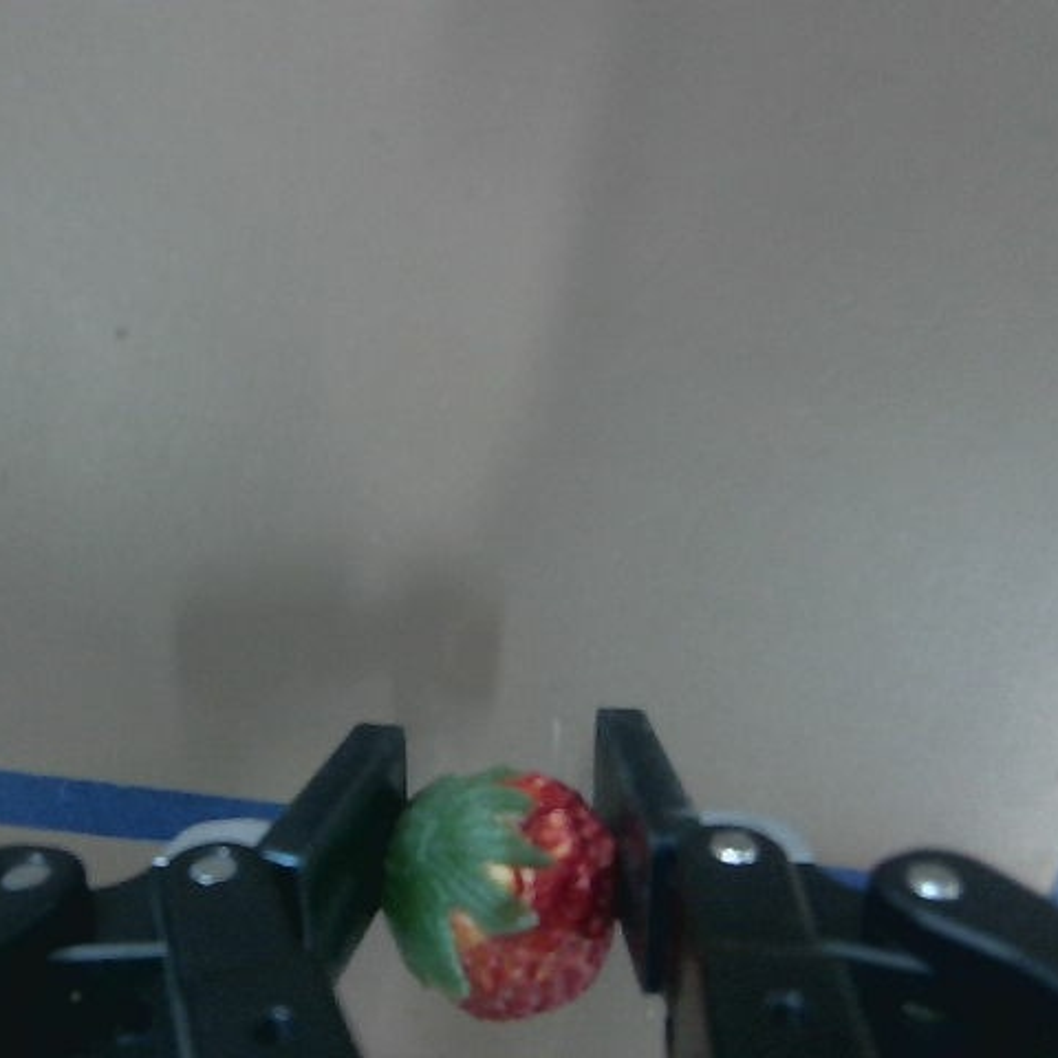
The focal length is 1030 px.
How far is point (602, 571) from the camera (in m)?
0.165
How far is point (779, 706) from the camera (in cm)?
17.7
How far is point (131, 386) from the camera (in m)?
0.147
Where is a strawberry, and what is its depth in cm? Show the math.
Location: (499, 865)
Edge pixels: (384, 894), (611, 894)
Span in pixels = 611 - 384 = 227 px
True span: about 2.9 cm
Distance from the camera = focal length * true span / span in pixels = 1030 * 2.9 / 227 = 13.2 cm
